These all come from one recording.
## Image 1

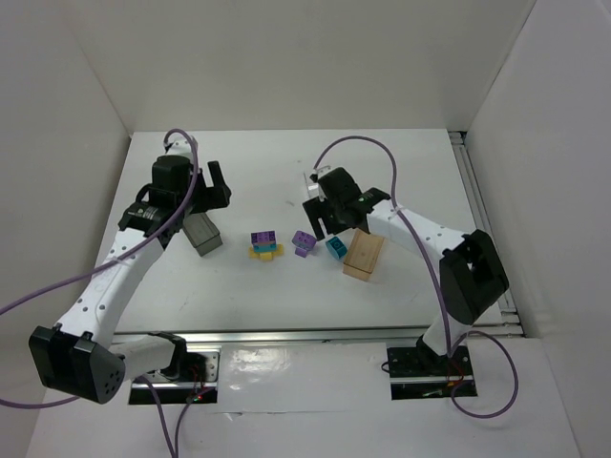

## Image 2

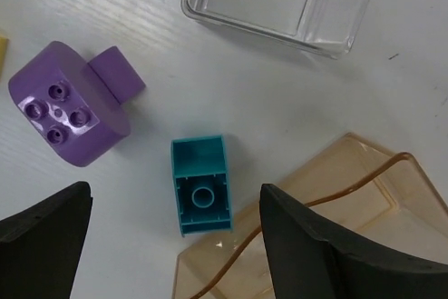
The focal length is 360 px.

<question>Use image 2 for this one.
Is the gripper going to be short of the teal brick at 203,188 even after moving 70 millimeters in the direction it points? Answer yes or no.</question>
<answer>No</answer>
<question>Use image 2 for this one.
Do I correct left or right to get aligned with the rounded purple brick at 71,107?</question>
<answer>Left</answer>
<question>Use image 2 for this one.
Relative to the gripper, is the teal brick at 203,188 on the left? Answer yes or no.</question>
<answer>No</answer>
